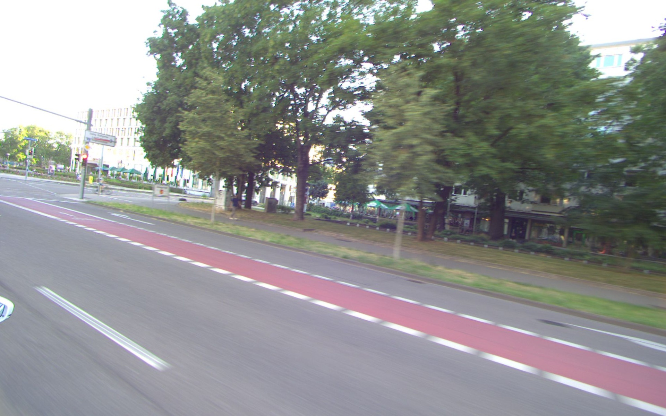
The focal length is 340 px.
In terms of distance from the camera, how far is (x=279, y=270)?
8.53 m

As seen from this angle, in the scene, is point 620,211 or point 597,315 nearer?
point 597,315

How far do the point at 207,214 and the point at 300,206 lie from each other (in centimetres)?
672

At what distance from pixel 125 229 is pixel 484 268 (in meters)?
13.5

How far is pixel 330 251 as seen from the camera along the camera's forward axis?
13112 millimetres

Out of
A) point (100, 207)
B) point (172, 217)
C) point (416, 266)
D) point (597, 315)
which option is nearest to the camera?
point (597, 315)

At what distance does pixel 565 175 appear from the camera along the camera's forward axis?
16766 mm

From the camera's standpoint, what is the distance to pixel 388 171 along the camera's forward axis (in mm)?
11657

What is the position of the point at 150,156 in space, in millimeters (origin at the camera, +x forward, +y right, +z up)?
(24188, -12981, 4116)

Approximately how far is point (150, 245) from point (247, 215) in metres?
15.0

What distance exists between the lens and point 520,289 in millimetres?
10141

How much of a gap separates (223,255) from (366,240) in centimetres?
979

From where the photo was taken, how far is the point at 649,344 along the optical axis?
20.7 ft

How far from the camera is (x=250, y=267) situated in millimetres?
8346

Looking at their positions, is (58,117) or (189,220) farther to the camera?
(58,117)

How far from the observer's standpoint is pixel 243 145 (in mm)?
16798

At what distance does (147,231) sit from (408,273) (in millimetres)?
9254

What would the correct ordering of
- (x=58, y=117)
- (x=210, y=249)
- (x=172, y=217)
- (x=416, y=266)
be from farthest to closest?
(x=58, y=117)
(x=172, y=217)
(x=416, y=266)
(x=210, y=249)

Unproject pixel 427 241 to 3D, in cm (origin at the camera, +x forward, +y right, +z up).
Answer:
(1891, 516, -126)

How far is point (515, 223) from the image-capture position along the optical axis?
5410 centimetres

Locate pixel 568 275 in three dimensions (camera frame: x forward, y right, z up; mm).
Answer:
(13349, 9105, -2185)

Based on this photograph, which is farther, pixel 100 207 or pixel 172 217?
pixel 100 207

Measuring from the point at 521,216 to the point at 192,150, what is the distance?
4216 centimetres
